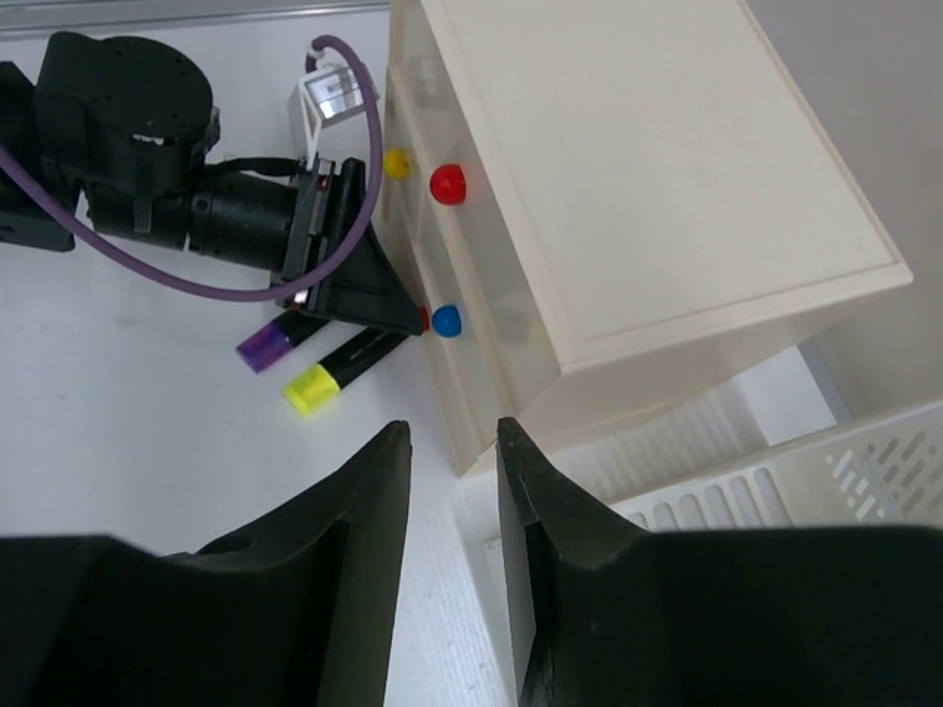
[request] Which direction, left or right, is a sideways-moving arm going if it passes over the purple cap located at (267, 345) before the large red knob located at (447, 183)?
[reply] right
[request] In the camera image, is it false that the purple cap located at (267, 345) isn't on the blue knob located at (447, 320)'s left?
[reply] yes
